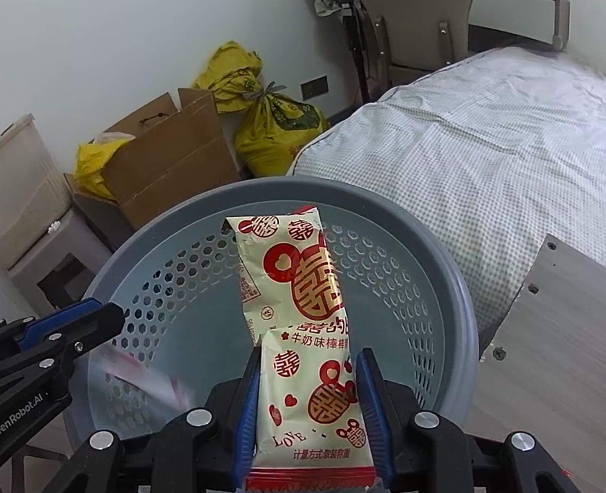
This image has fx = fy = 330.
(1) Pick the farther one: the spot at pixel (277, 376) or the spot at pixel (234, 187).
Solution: The spot at pixel (234, 187)
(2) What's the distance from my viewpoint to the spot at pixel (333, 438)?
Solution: Approx. 9.1 centimeters
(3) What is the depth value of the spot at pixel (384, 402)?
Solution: Approx. 8.0 centimeters
